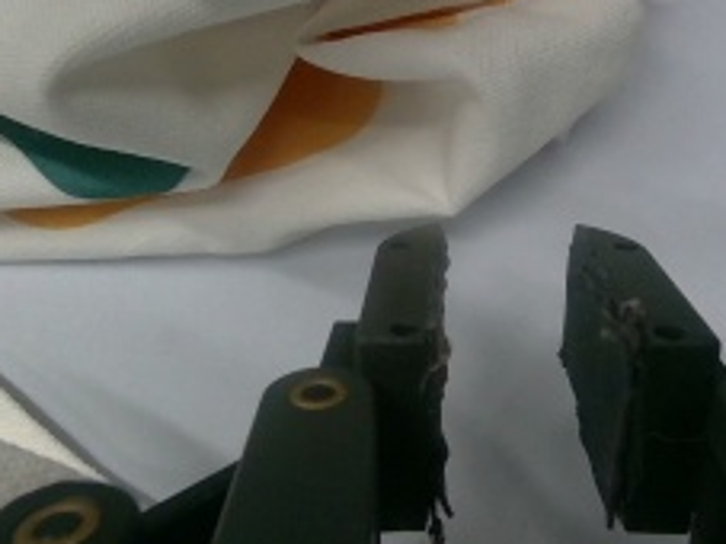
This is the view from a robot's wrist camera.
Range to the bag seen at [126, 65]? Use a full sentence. The camera is separated from the bag seen at [126, 65] by 112 millimeters.
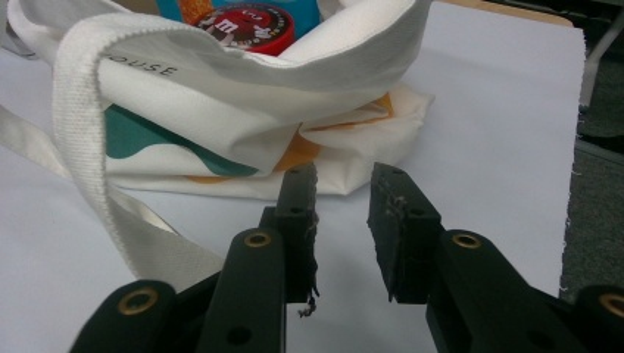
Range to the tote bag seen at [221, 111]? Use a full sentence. The camera is separated from the tote bag seen at [221, 111] by 145 millimeters.
